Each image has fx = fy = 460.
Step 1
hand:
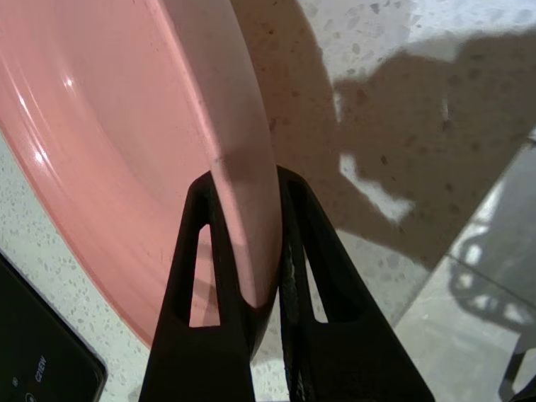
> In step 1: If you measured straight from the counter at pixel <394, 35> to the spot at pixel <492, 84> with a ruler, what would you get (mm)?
31 mm
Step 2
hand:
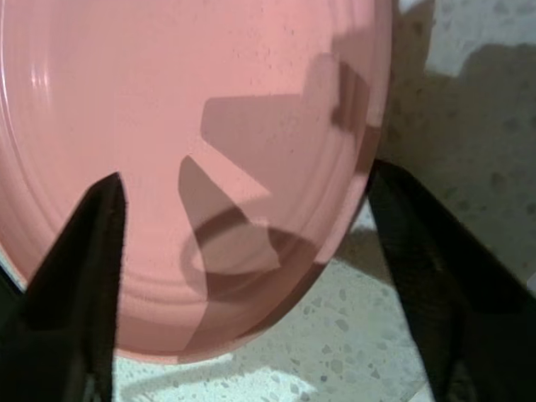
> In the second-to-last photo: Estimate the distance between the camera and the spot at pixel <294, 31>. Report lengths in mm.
160 mm
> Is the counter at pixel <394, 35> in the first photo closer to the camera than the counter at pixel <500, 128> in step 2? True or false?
false
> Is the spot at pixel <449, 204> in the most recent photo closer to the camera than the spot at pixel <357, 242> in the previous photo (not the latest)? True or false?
true
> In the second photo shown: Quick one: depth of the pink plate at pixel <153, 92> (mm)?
161 mm
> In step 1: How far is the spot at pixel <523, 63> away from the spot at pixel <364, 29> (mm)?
45 mm
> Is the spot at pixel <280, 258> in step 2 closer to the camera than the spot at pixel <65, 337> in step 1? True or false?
true
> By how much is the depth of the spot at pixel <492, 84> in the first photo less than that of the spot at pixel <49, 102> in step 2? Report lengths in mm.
55 mm
